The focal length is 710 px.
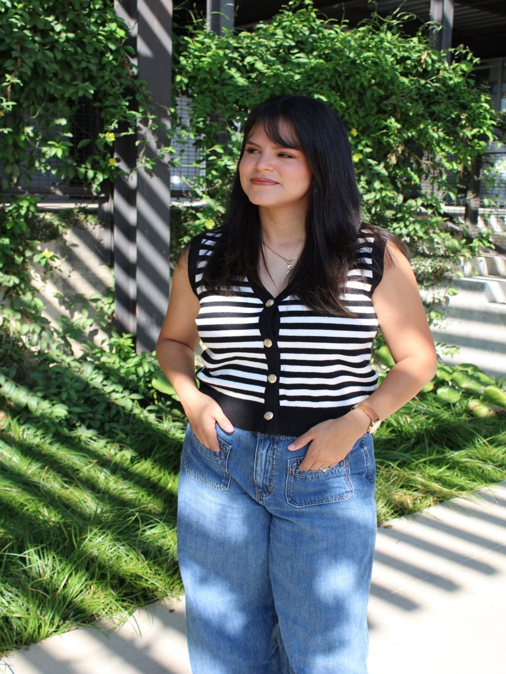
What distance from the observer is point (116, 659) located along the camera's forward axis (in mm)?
2162

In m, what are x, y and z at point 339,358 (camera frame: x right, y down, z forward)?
(0.18, 0.04, 1.47)

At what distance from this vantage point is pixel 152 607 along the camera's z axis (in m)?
2.44

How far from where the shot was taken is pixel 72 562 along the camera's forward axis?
2.48 meters

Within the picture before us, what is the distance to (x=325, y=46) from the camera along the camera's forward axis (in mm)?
4398

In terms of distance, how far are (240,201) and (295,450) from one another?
1.96 ft

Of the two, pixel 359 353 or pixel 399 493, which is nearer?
pixel 359 353

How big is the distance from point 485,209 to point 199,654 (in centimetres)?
550

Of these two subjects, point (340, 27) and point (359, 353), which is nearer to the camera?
point (359, 353)

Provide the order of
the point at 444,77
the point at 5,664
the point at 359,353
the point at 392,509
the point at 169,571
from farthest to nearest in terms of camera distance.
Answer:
the point at 444,77
the point at 392,509
the point at 169,571
the point at 5,664
the point at 359,353

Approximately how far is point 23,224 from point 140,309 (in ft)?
2.70

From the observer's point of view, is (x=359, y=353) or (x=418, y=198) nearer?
(x=359, y=353)

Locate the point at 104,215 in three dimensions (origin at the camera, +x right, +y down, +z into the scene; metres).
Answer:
(-0.90, -0.74, 4.27)

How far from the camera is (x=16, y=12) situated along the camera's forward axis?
131 inches

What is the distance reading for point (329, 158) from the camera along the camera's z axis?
4.90 feet

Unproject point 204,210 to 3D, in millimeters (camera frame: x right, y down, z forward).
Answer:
(-297, -768, 4289)

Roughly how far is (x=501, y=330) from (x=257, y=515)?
4.21 m

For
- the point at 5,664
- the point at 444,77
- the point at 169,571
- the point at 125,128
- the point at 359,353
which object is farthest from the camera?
the point at 444,77

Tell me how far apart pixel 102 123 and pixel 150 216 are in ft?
1.93

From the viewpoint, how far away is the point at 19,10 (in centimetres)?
332

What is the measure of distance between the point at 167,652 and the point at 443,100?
4.17 metres

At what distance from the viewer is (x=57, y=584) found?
7.80 ft

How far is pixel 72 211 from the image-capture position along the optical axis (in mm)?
4117
